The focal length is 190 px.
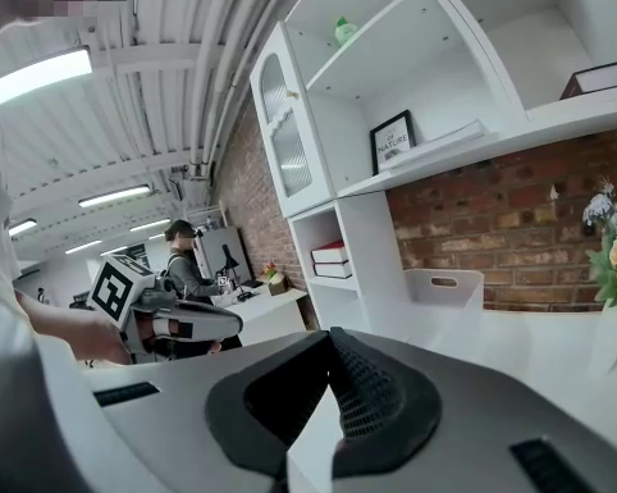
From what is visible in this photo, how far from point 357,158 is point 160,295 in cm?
57.8

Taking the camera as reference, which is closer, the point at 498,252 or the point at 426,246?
the point at 498,252

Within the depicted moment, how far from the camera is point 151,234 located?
11.163 ft

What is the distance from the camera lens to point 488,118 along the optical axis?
29.2cm

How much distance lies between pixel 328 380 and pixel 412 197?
660 mm

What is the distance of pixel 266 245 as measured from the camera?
1947 millimetres

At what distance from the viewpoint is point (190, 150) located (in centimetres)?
279.8

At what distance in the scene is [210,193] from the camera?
3.91m

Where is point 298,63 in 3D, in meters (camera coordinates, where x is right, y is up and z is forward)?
(-0.043, 0.544, 0.445)

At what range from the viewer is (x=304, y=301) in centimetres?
151.5

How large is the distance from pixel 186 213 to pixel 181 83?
6.216ft

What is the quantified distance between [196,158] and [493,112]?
3.19m

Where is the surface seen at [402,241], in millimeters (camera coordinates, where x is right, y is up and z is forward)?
(361, 17, 693)

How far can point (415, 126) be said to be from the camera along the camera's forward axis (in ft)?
1.49

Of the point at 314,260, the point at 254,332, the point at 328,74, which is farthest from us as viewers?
the point at 254,332

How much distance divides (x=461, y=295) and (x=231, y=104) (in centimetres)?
230.4

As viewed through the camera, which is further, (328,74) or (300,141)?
(300,141)

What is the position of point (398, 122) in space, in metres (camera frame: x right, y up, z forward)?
(0.266, 0.376, 0.481)

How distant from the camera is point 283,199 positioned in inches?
27.14

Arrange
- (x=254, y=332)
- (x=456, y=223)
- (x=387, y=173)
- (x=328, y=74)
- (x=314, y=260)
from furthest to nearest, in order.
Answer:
(x=254, y=332) > (x=314, y=260) > (x=456, y=223) > (x=328, y=74) > (x=387, y=173)

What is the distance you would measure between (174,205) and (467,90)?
4796mm

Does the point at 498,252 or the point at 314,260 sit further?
the point at 314,260

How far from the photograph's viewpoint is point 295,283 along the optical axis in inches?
65.52
